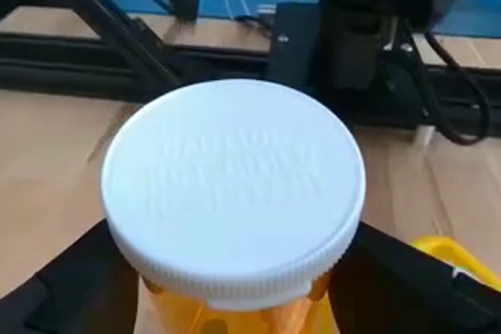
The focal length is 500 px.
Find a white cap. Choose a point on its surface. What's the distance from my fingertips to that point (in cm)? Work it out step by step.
Where the fingertips would meet: pixel (240, 228), depth ~ 10.9 cm
White cap: pixel (234, 180), depth ~ 8.1 cm
Ahead = object depth - fingertip depth = 8.1 - 10.9 = -2.8 cm
Right of the fingertips ~ -0.4 cm
Down from the fingertips ~ -1.2 cm
Distance = sqrt(ahead**2 + right**2 + down**2) = sqrt((-2.8)**2 + (-0.4)**2 + (-1.2)**2) = 3.1 cm
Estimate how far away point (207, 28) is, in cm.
51.3
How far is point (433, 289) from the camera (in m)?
0.068
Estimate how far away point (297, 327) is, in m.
0.089
